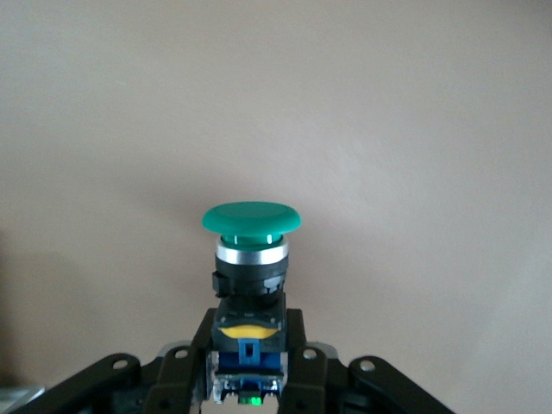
Estimate the camera's range to the point at <463, 353>. Give it in centimetres. Just the number.
33.1
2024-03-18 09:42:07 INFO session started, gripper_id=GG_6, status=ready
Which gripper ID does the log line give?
GG_6
checking depth order, the point at <335, 18> or the button near <251, 260> nearer the camera?
button near <251, 260>
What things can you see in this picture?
A green push button on a black, blue and yellow base, black gripper parts around it, and a plain pale wall or surface behind.
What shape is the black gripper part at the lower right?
It is a long bar that slopes down toward the right.
depth of the point at <151, 272>
Give it in centimetres. Just the number.
33.9
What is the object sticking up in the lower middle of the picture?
A push button switch
